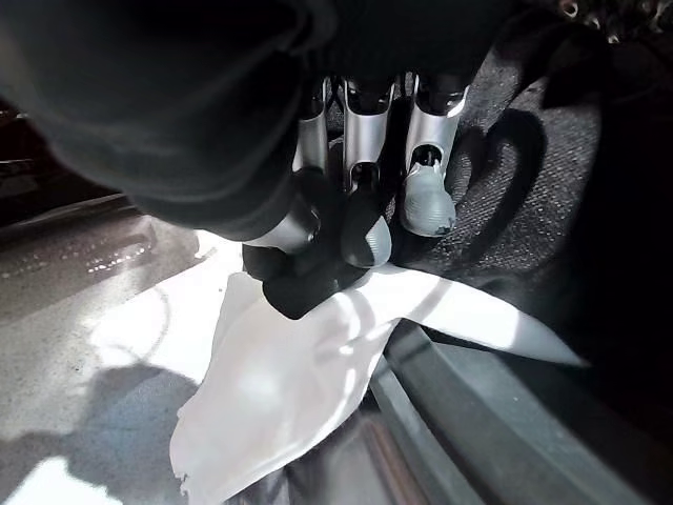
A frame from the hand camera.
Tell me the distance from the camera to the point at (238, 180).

62 mm

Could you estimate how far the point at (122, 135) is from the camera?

48 mm

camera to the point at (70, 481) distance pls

354 mm

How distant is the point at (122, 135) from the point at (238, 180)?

20 mm

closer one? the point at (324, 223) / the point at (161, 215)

the point at (161, 215)

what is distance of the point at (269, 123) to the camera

60 mm

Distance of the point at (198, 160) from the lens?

55 mm

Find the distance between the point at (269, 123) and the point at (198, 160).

15 mm

